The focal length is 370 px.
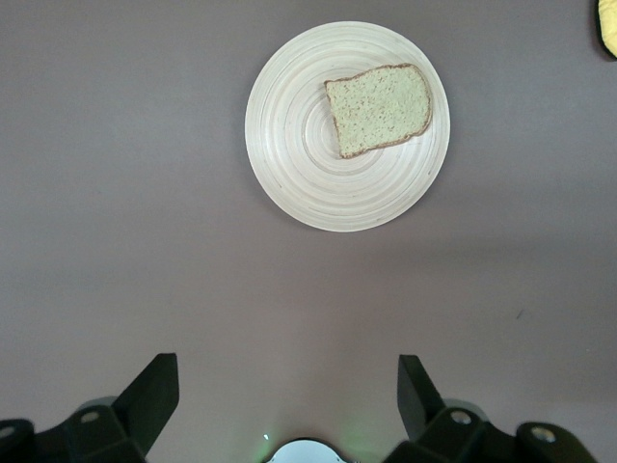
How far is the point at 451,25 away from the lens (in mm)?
555

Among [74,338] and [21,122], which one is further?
[74,338]

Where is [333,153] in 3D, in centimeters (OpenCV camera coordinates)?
(3.4, -13.0, 59.4)

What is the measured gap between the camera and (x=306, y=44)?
53.8 cm

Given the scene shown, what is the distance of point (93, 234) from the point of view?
2.124 feet

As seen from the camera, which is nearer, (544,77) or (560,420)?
(544,77)

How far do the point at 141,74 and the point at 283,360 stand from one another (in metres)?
0.538

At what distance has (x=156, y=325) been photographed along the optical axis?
67.8 cm

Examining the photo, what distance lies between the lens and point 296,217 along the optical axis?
603 mm

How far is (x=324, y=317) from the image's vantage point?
660mm

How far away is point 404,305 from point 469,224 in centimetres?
17.4

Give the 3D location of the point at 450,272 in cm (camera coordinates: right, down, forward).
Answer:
(23.6, 6.2, 63.2)

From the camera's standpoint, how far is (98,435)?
96 mm

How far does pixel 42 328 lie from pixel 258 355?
1.339 feet

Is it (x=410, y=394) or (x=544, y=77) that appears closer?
(x=410, y=394)

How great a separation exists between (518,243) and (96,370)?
794 mm

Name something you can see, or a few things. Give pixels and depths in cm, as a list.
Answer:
- plate (299, 165): 59.5 cm

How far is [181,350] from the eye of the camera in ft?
2.253
